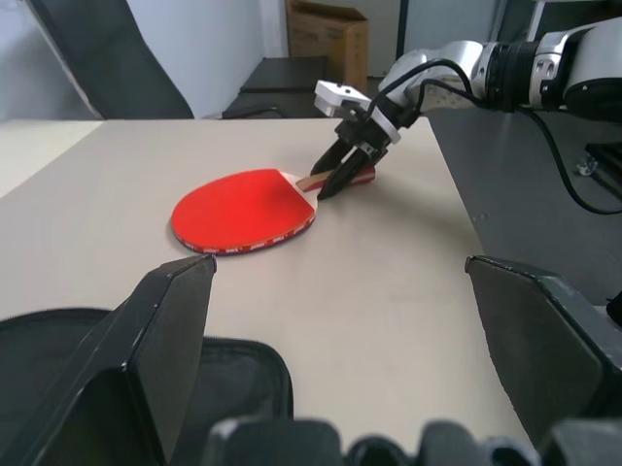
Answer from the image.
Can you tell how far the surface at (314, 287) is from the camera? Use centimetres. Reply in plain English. Close to 34.1cm.
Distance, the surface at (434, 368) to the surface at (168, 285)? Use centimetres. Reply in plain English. Roughly 24.1cm.
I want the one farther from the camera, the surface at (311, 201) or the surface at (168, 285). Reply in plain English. The surface at (311, 201) lies farther out.
